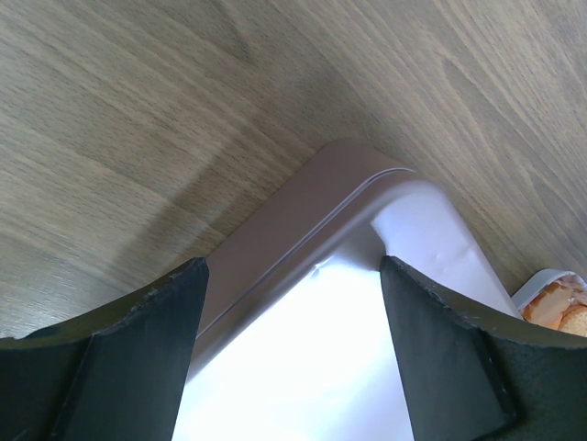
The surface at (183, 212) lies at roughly 18.9 cm from the camera.
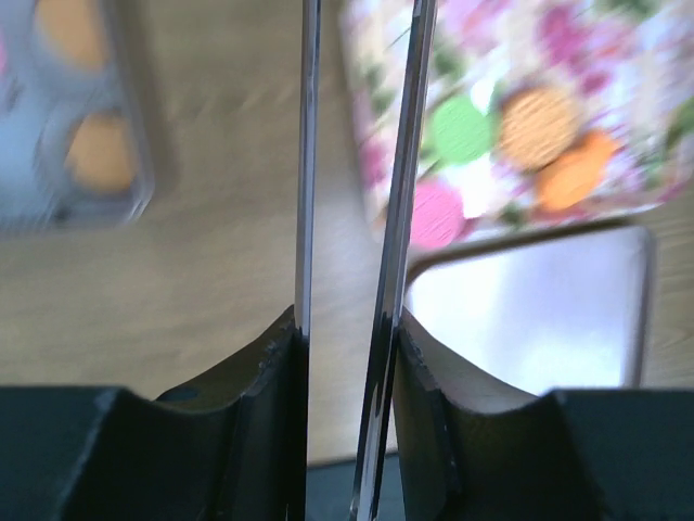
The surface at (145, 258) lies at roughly 28.7 cm from the camera.
